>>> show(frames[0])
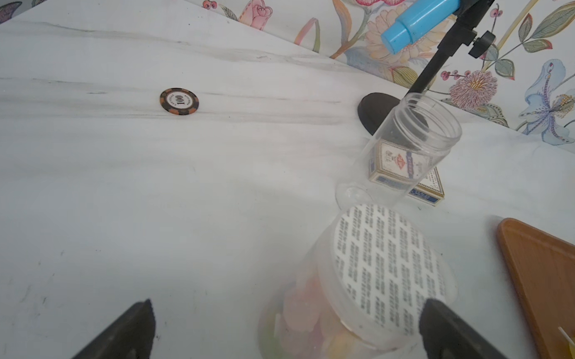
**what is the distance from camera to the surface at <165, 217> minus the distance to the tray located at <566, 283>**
-10.2 cm

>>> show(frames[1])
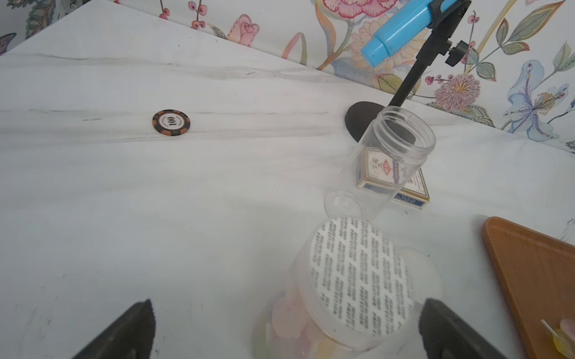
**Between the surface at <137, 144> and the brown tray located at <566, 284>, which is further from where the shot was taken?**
the brown tray located at <566, 284>

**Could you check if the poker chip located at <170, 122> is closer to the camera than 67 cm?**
yes

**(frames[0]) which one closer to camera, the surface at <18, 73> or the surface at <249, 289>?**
the surface at <249, 289>

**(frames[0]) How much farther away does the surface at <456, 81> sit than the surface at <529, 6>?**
10.3 cm

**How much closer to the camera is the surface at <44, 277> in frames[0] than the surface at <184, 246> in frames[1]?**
6.0 cm

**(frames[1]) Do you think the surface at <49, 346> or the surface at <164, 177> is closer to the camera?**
the surface at <49, 346>

